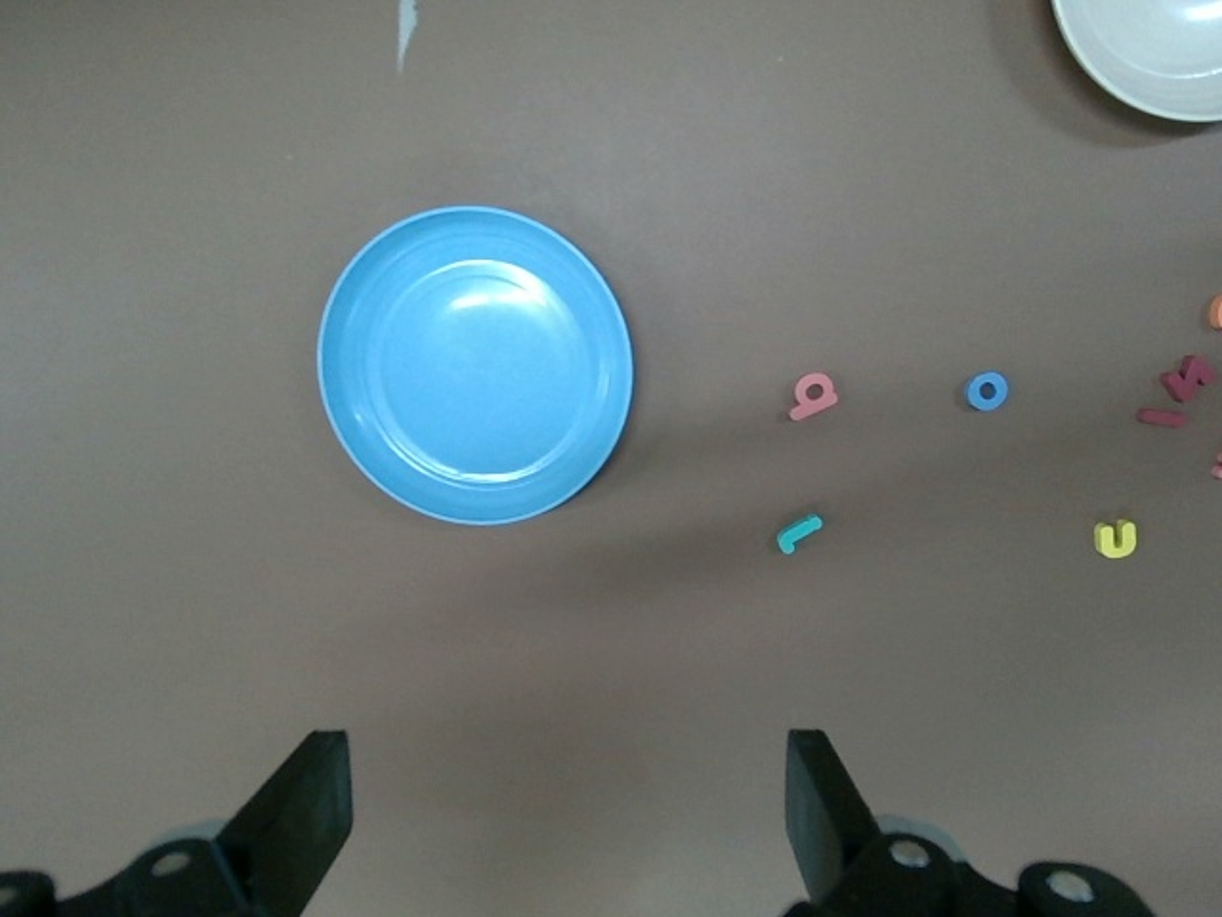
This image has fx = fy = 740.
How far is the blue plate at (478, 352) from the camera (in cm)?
46.5
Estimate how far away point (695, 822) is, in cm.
55.7
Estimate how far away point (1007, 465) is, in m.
0.490
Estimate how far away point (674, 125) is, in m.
0.448
